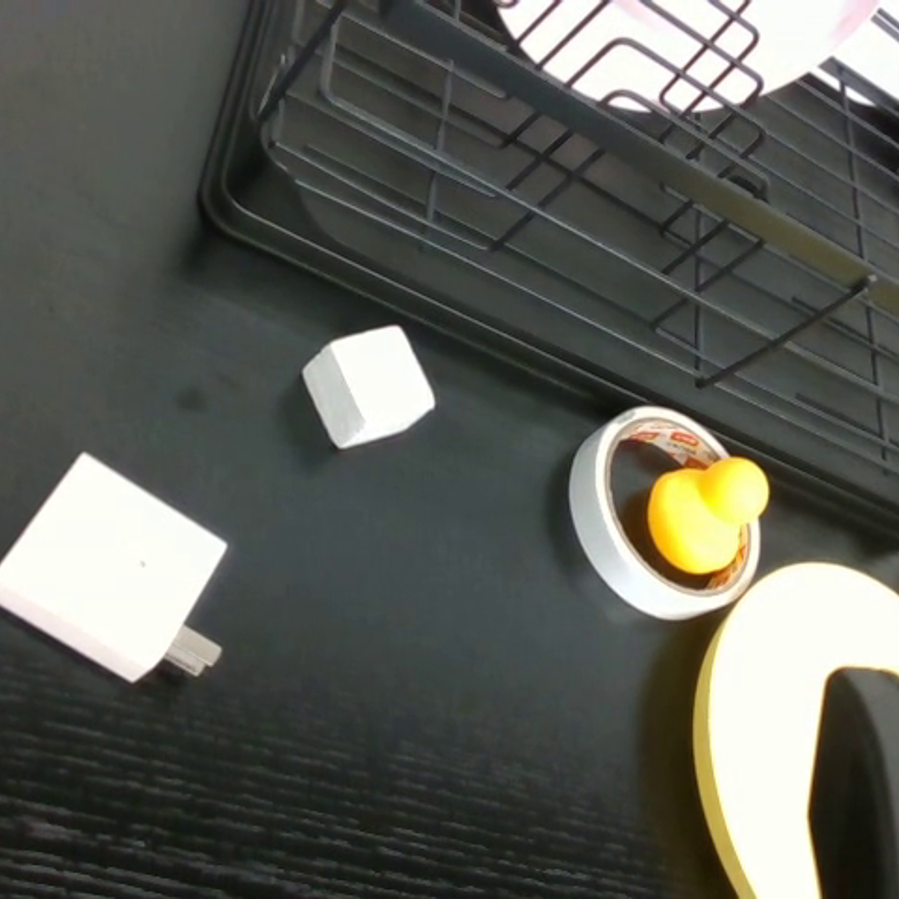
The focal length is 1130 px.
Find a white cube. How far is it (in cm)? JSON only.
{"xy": [369, 388], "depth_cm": 42.2}
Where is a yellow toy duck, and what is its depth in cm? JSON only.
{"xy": [703, 506], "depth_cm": 49.1}
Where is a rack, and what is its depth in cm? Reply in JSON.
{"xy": [727, 263], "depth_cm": 60.9}
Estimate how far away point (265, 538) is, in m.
0.403
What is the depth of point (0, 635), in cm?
34.2
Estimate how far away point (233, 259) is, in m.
0.449
